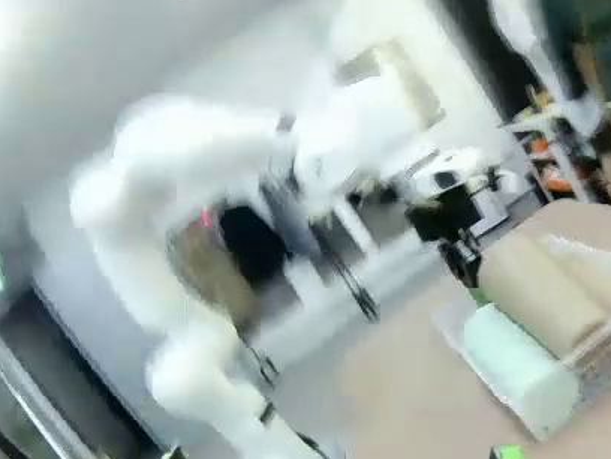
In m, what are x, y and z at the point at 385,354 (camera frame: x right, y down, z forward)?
(0.146, 0.227, 0.964)

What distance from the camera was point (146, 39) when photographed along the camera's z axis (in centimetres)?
323.0

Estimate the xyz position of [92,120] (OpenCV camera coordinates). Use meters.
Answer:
(-1.613, -0.849, 3.856)

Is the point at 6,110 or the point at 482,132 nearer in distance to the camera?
the point at 6,110

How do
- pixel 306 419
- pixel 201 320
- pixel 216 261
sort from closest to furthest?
pixel 201 320, pixel 306 419, pixel 216 261

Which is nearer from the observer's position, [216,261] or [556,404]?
[556,404]

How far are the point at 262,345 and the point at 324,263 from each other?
2.747 ft

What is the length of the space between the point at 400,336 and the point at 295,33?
11.693 feet

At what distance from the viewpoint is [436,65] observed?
407.4 centimetres

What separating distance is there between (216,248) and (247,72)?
1.390 metres

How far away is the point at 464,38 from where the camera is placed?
152.80 inches

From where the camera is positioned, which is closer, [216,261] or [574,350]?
[574,350]

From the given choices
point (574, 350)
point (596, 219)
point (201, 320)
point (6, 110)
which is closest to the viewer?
point (574, 350)

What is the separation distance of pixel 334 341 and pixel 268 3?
266.7 centimetres

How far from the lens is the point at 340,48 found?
13.438ft

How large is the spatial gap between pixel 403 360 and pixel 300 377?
121.82 inches

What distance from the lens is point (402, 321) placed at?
1.056 m

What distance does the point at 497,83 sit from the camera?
12.831 ft

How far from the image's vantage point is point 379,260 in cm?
422.8

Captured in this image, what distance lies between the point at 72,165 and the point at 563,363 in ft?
14.313

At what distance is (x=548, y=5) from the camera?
1.704m

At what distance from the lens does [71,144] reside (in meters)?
3.972

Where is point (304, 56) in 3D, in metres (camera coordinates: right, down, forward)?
(-0.016, -1.359, 4.114)
